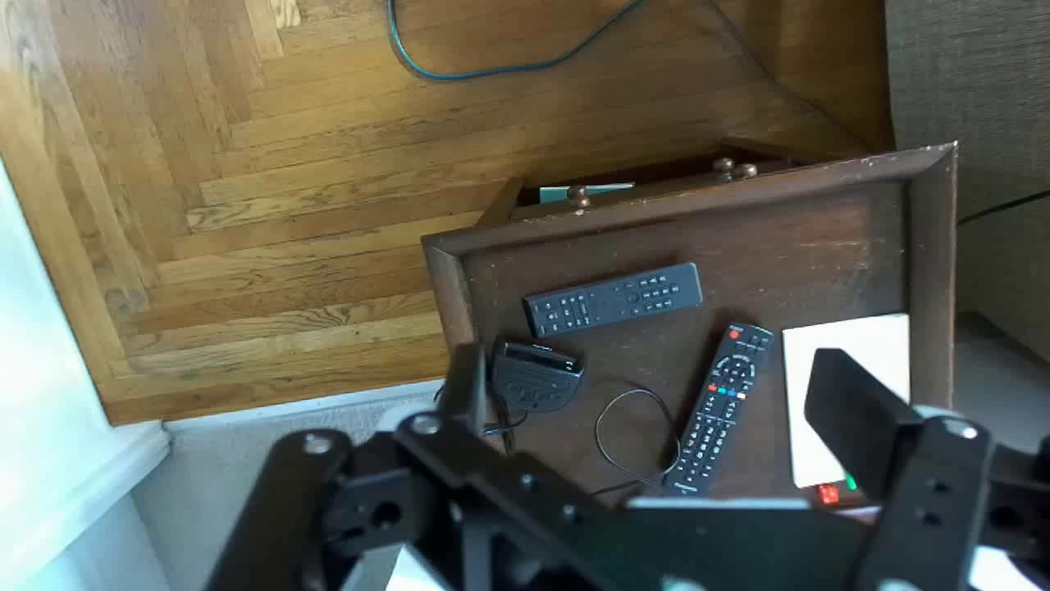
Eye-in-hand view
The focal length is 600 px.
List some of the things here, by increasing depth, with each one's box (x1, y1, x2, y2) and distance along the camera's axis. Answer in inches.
- black remote control: [524, 263, 702, 337]; 23.7 in
- black remote control: [664, 323, 774, 497]; 24.3 in

